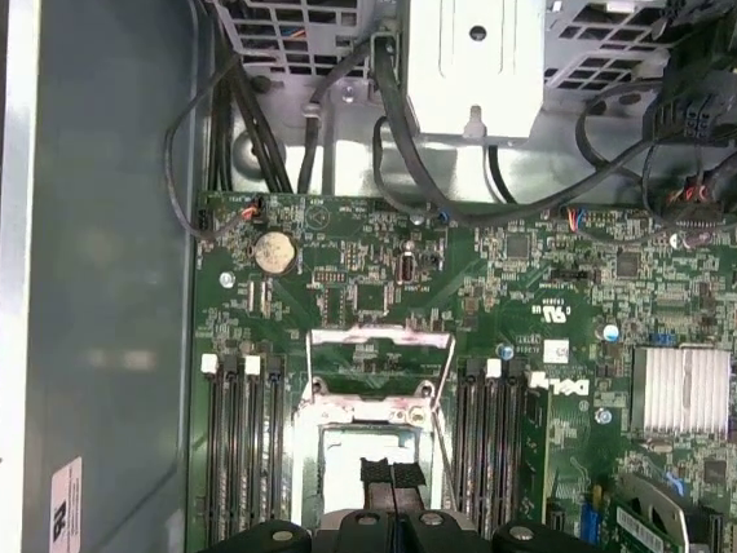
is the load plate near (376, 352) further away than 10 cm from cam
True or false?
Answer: true
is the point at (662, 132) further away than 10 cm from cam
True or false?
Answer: true
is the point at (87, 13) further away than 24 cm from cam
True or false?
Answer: false
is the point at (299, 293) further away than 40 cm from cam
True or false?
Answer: false
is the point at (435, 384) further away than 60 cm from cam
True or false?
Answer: false
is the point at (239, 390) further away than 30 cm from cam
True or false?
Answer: false
